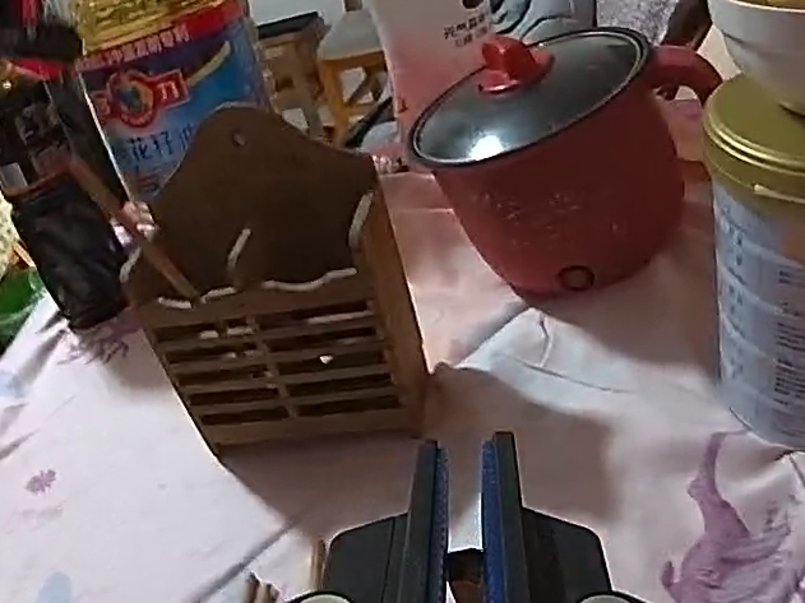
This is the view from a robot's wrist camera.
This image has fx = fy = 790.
What displacement of the slatted wooden holder near 299,335, in camera-frame left/right, up/down and forward/back, would make it coincide with the red pot near 554,157?

142 millimeters right / 101 millimeters up / 24 millimeters forward

Is a finger opening of 320 millimeters too small for the red pot near 554,157?

nope

